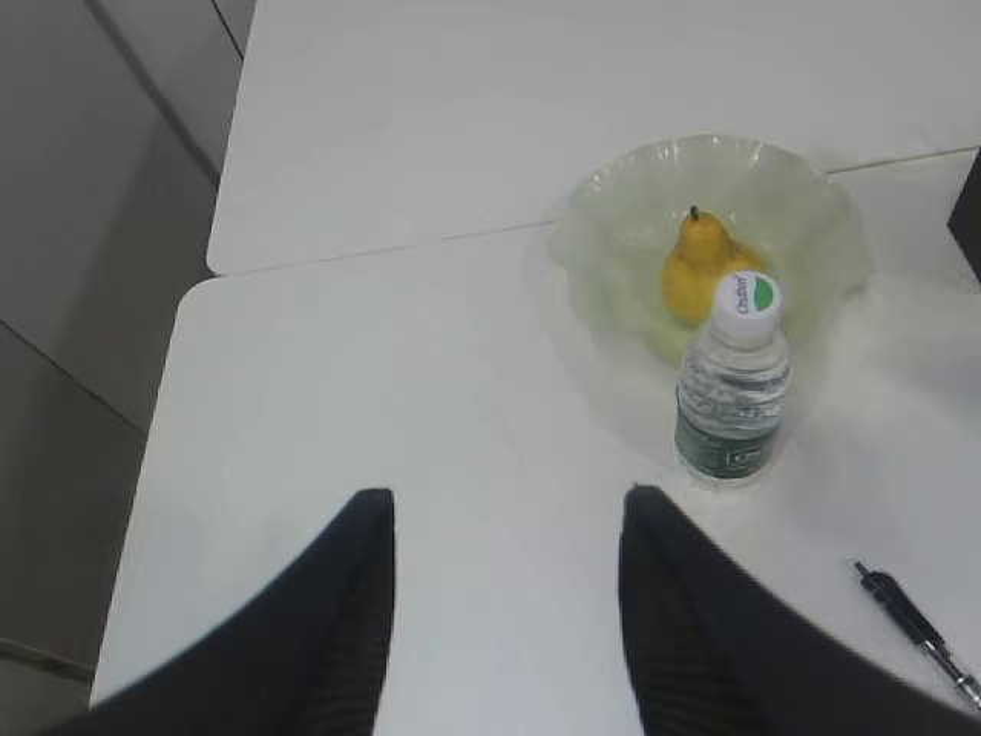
Q1. Checking: how far is the pen from my camera right now (mm)?
A1. 437 mm

Q2. How wide is the bottle from the gripper's point of view (mm)?
A2. 54 mm

Q3. how far between the bottle at (733, 379) and the pen at (877, 581)
(in mm)
A3. 159 mm

